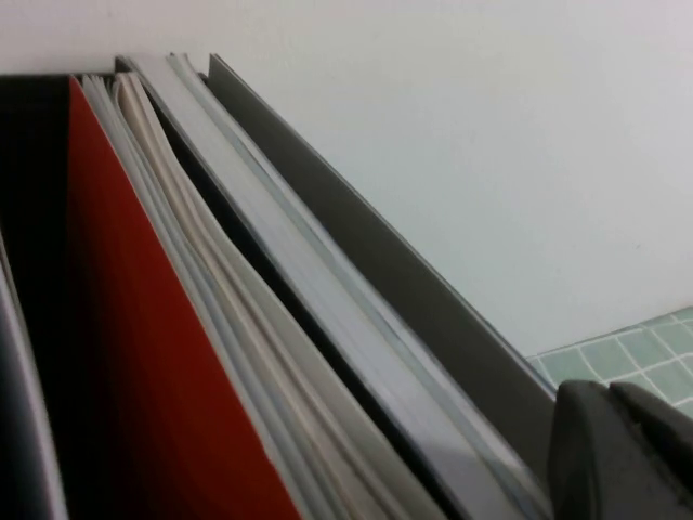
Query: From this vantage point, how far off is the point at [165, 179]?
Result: It's about 180 millimetres away.
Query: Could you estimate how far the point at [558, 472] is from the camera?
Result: Roughly 110 millimetres from the viewpoint.
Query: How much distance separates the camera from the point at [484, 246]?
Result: I'd estimate 455 millimetres.
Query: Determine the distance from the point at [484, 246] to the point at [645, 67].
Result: The distance is about 148 millimetres.
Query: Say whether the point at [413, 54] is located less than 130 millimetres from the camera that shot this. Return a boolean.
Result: False
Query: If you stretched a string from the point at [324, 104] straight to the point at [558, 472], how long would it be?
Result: Around 231 millimetres.
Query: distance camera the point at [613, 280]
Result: 595 millimetres from the camera.
